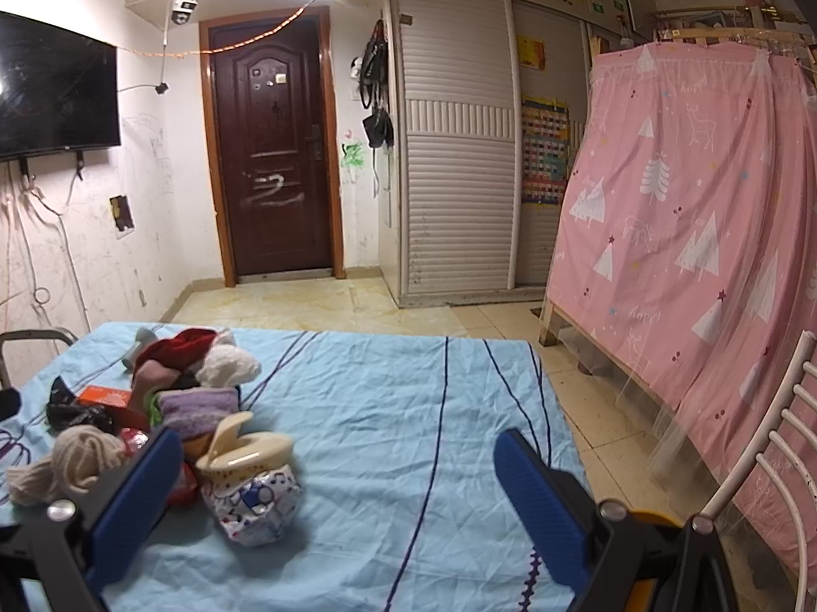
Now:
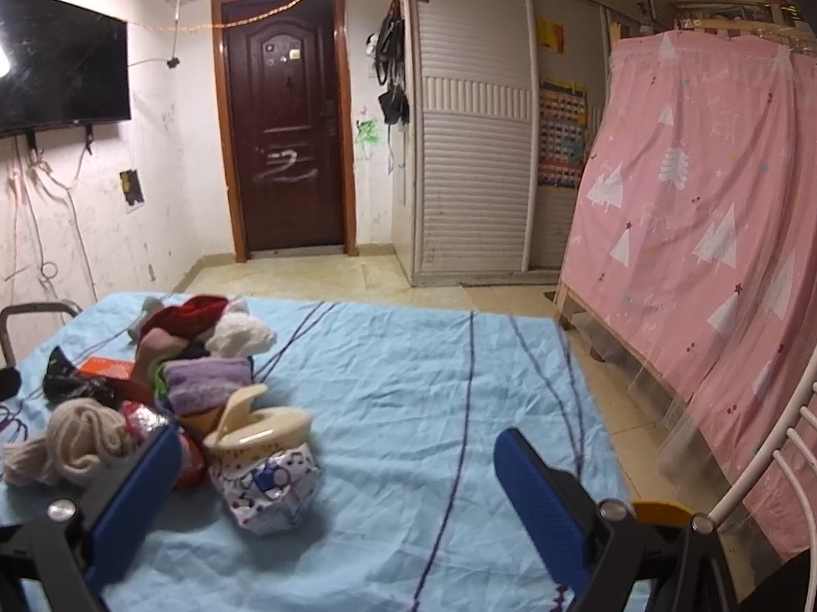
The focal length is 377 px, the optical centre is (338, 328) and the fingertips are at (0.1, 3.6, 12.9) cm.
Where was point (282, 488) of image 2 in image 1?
[267, 504]
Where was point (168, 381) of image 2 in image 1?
[163, 410]
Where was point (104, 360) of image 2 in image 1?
[101, 389]
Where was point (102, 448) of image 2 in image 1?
[105, 469]
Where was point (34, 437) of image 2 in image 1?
[38, 461]
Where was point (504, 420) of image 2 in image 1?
[474, 440]
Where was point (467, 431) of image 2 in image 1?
[438, 451]
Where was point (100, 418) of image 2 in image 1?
[102, 444]
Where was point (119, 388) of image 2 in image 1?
[117, 415]
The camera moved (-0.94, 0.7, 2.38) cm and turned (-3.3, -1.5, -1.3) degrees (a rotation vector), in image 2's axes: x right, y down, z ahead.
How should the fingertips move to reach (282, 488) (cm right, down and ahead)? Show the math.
Same point in image 1: (267, 504)
Lens distortion: too large to triangulate
Depth ~ 17.4 cm
Right of the camera ~ -2.8 cm
Down from the camera ~ 8.0 cm
From the fingertips = (right, down, depth) - fingertips = (-2.8, 8.0, 17.4) - (0.1, 3.6, 12.9) = (-2.9, 4.4, 4.5) cm
Would closing now pinch that exact spot? no
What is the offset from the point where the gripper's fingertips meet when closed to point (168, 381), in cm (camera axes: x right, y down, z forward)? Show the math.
Same point in image 1: (163, 410)
Lens distortion: too large to triangulate
Depth ~ 20.6 cm
Right of the camera ~ -10.1 cm
Down from the camera ~ 3.1 cm
From the fingertips = (right, down, depth) - fingertips = (-10.1, 3.1, 20.6) - (0.1, 3.6, 12.9) = (-10.2, -0.5, 7.7) cm
Would closing now pinch that exact spot? no
